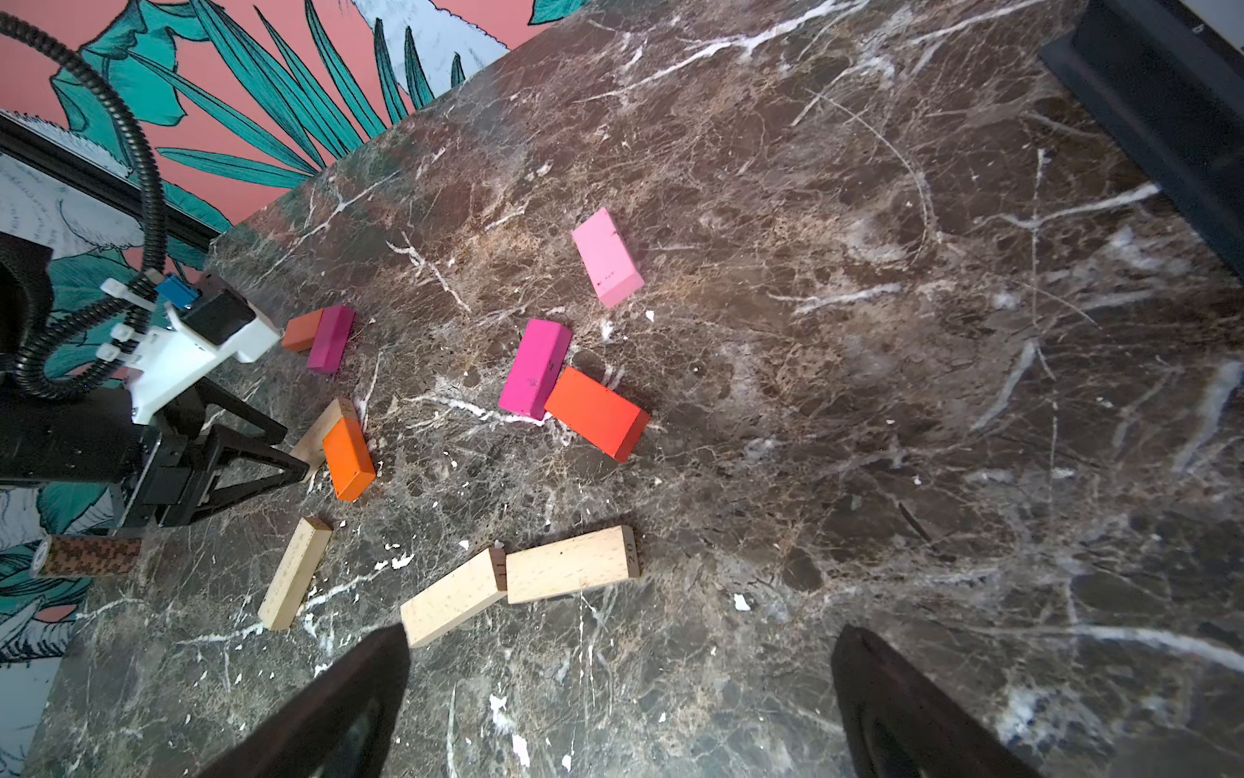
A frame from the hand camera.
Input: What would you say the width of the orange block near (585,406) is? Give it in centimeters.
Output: 2.9 centimeters.
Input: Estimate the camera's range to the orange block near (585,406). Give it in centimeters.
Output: 25.5 centimeters.
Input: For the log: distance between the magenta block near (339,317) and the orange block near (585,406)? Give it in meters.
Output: 0.304 meters.
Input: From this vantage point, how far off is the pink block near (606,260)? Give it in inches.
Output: 11.0 inches.
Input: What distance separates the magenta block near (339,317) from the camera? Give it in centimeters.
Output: 41.5 centimeters.
